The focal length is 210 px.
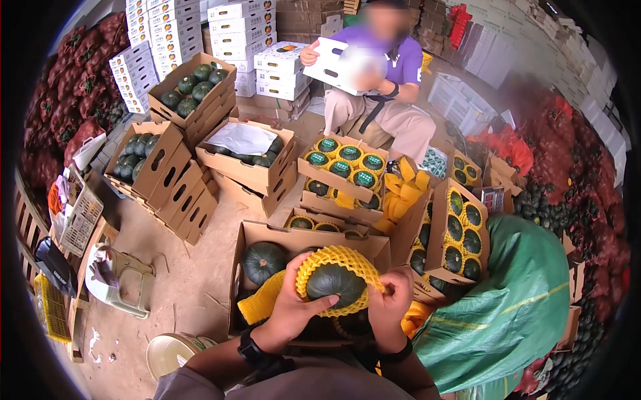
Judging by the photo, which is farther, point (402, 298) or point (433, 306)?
point (433, 306)

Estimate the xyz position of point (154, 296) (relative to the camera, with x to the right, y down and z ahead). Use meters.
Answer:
(-0.769, 0.444, 0.584)

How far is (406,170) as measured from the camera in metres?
1.114

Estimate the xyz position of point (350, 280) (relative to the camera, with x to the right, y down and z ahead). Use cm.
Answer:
(3.4, 12.0, 27.3)

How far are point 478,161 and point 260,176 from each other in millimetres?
1559

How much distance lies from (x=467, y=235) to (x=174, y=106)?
1.181 m

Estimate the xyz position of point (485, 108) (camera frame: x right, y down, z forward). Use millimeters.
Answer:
(1595, -892, 1463)

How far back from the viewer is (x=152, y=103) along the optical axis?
0.540 metres

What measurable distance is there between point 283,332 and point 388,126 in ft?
3.231

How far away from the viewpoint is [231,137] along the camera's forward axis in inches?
29.49

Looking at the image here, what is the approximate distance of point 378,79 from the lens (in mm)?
691

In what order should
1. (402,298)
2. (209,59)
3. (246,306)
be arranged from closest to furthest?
(402,298), (246,306), (209,59)

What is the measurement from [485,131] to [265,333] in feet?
7.443

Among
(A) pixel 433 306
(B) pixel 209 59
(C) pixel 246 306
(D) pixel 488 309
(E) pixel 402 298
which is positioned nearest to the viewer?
(E) pixel 402 298

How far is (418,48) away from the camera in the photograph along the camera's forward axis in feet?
2.158

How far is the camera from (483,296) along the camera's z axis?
0.405 m

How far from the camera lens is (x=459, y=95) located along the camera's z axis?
139.5 cm

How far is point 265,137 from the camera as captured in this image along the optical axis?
2.568 feet

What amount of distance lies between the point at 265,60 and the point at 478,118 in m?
1.696

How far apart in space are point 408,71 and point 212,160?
0.889 m

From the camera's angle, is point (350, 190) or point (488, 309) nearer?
point (488, 309)

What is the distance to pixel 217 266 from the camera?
757 mm

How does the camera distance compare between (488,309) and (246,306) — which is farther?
(488,309)
